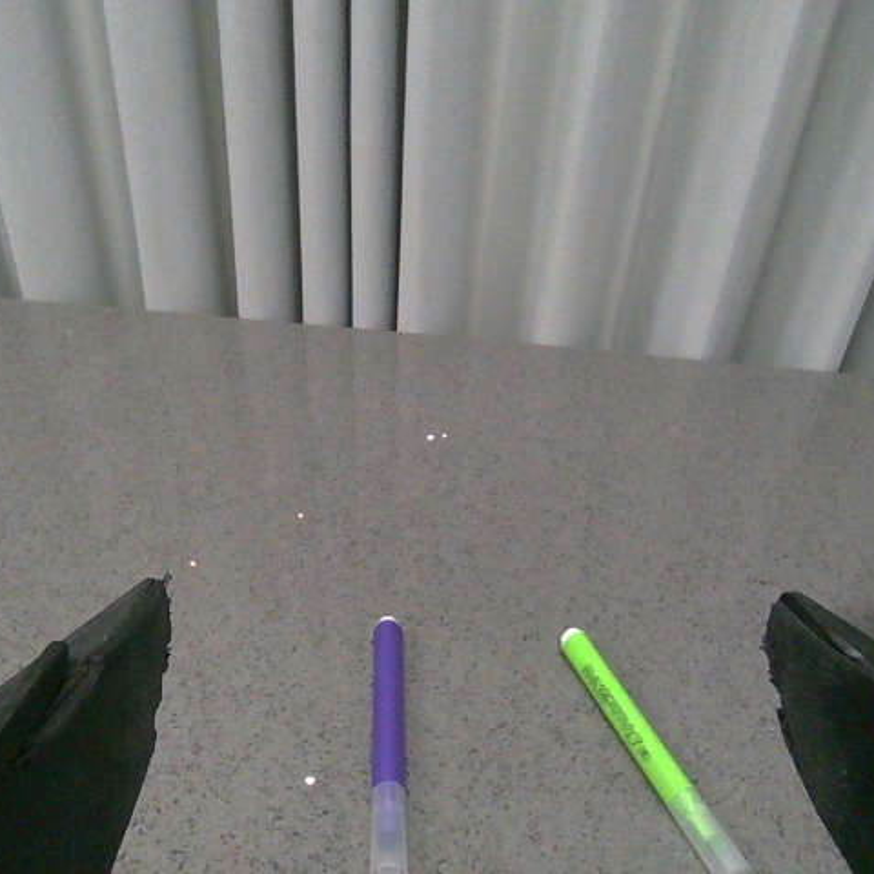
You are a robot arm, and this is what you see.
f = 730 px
> Using pixel coordinates with the origin at the top-left corner, does the purple pen at (388, 727) have a smaller x value than the green pen at (632, 738)?
yes
> Someone meant to say 'the right one' of the purple pen at (388, 727) and the green pen at (632, 738), as the camera sees them, but said 'the left one' by mistake. Which did they intend, the purple pen at (388, 727) or the green pen at (632, 738)?
the green pen
